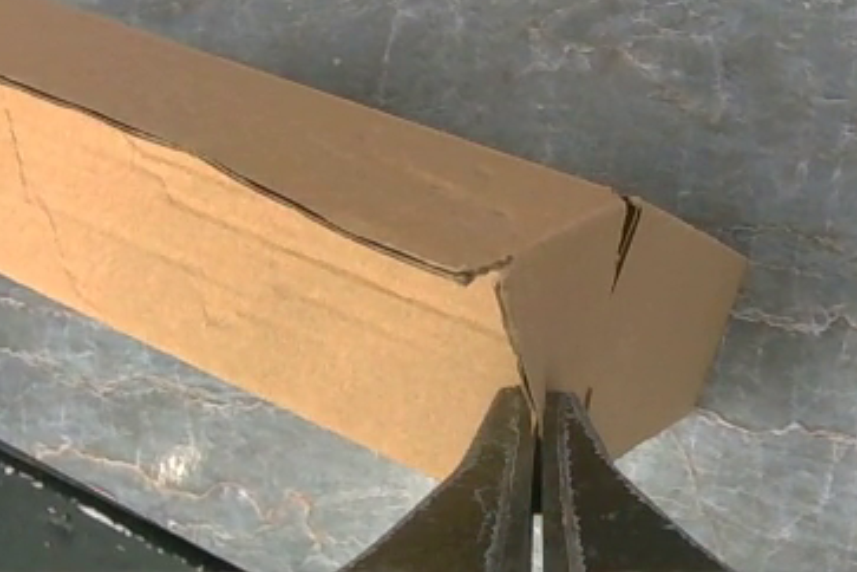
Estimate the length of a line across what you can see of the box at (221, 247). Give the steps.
True size ≈ 6.6 cm
Opposite edges: (184, 359), (279, 79)
Size in the image = √((279 − 184)² + (359 − 79)²) = 296 px
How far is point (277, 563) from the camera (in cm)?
38.8
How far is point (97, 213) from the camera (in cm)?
18.8
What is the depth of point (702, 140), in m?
0.339
